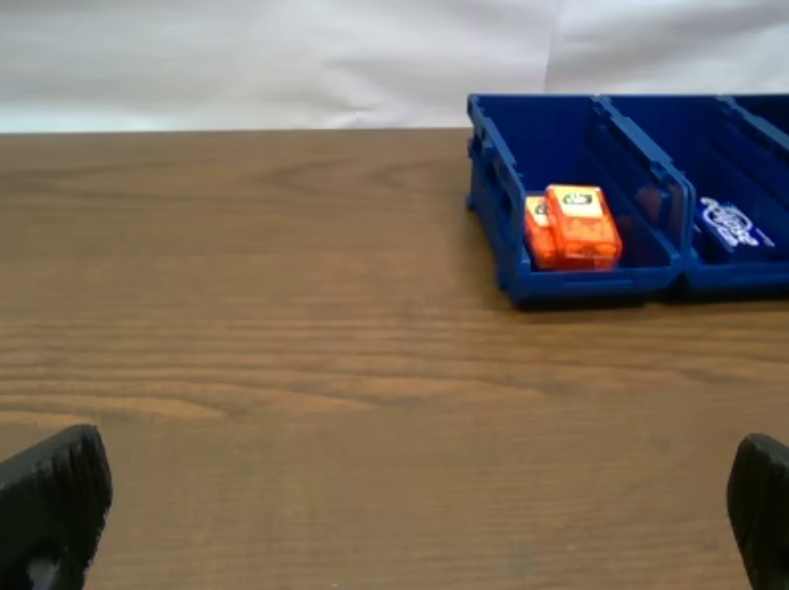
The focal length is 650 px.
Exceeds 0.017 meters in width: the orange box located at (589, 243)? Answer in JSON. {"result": true}
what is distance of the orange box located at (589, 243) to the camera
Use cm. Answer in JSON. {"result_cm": 38.1}
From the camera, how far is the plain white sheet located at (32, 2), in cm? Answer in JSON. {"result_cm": 52.8}
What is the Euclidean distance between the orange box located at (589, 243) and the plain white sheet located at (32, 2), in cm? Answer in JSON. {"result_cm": 48.3}
